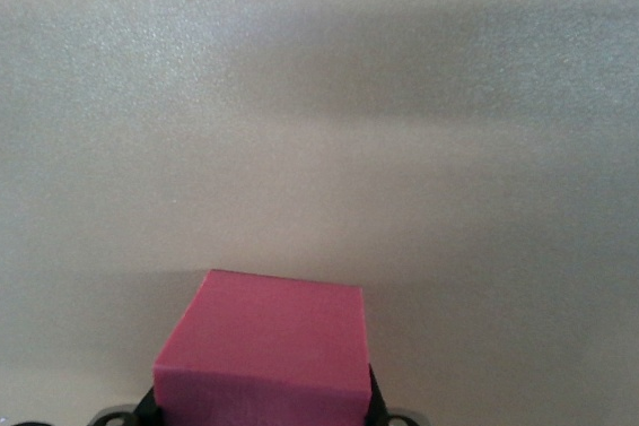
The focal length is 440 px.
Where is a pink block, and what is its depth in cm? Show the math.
Position in the image: (262, 384)
Opposite edges: (154, 384), (369, 382)
Size in pixels = √((369 - 154)² + (384 - 382)²) = 215 px
True size ≈ 5.9 cm
Depth = focal length · true size / size in pixels = 440 · 5.9 / 215 = 12.1 cm
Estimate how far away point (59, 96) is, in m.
0.152
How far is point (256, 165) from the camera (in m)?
0.155
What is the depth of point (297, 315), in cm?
14.6
